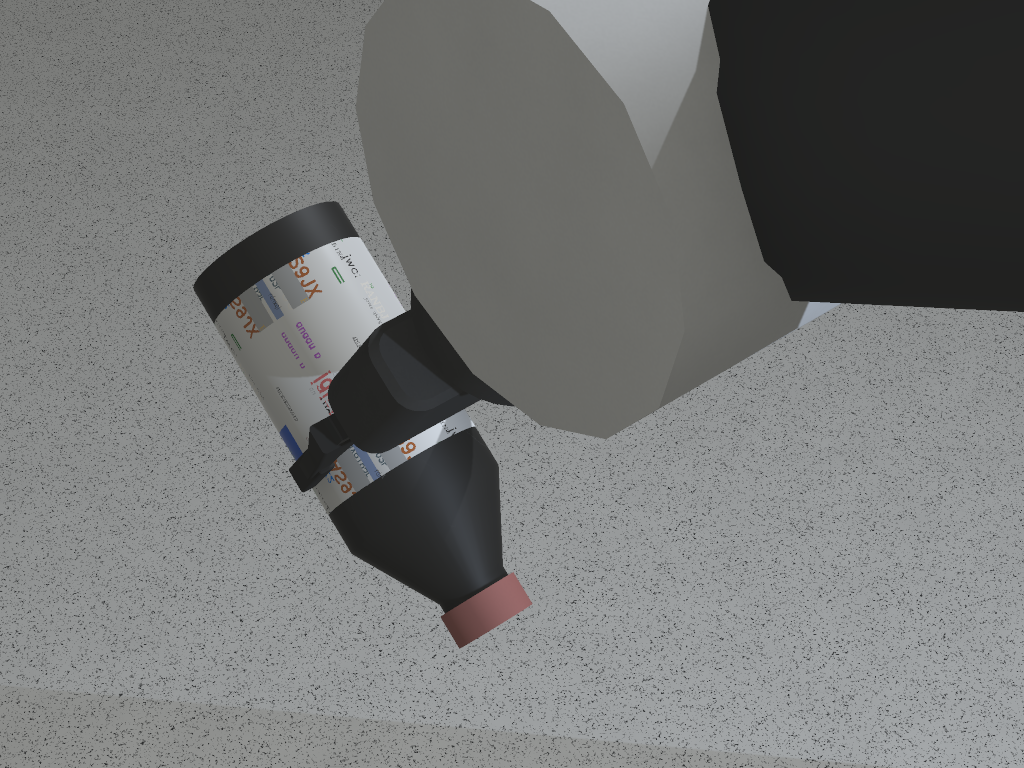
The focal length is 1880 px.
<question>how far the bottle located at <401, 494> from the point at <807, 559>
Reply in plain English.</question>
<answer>Best guess: 1.27 m.</answer>
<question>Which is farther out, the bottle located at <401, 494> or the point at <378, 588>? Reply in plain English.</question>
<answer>The point at <378, 588>.</answer>
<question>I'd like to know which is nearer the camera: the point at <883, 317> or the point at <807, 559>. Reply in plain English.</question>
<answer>The point at <807, 559> is nearer the lens.</answer>
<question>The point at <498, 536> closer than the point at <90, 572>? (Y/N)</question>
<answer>Y</answer>
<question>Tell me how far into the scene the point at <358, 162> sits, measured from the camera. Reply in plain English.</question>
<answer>About 2.41 m.</answer>
